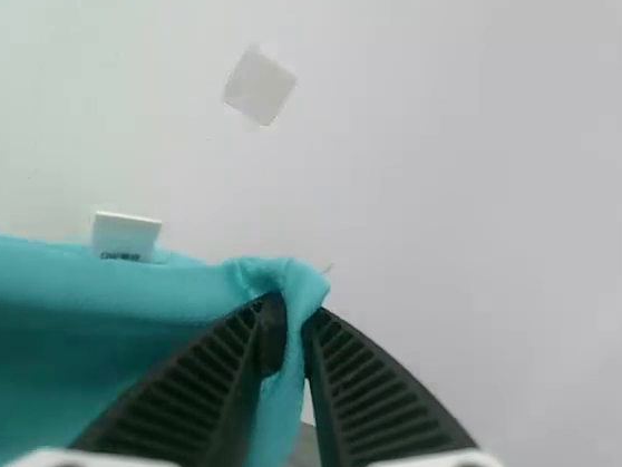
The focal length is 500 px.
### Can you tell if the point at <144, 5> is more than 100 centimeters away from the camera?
nope

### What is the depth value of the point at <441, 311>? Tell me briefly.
The point at <441, 311> sits about 65.7 centimeters away.

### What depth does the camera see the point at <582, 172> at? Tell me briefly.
Looks like 58.8 centimeters.

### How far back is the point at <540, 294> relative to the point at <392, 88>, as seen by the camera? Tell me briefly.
About 11.2 centimeters further away.

